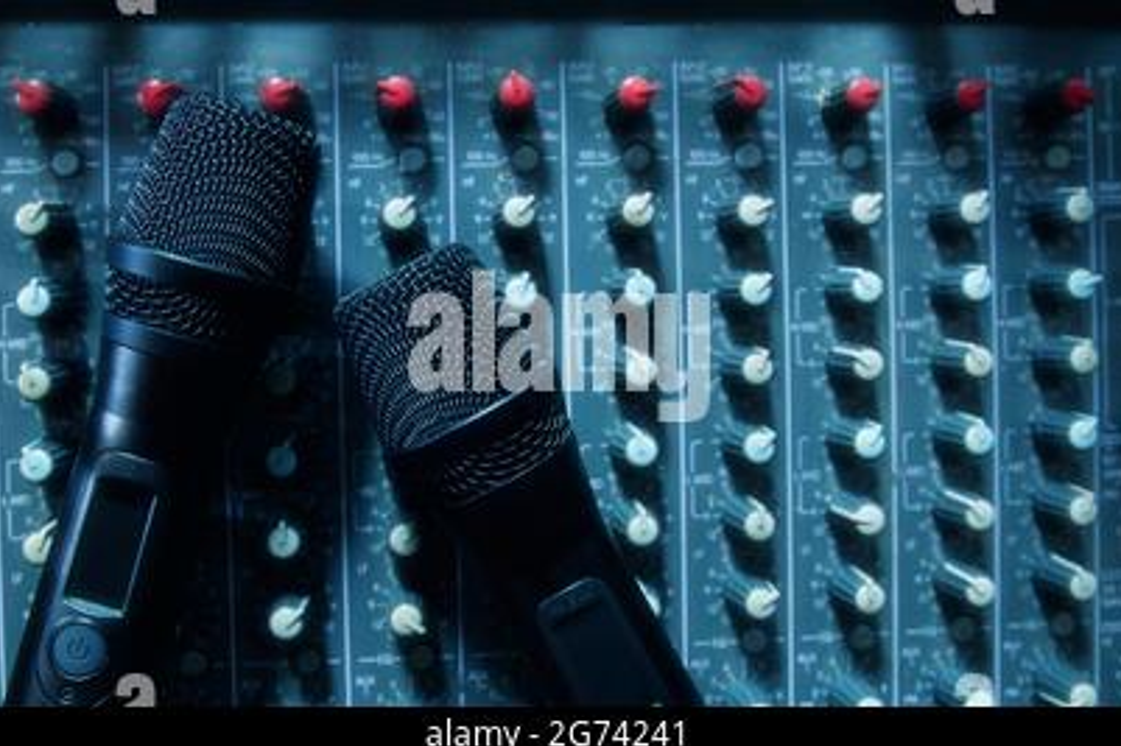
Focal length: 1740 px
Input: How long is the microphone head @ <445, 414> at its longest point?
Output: About 6.1 centimetres
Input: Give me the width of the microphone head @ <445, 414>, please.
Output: About 4.2 centimetres
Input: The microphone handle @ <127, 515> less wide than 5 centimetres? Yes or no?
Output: Yes
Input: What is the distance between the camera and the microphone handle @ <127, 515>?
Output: About 45.0 centimetres
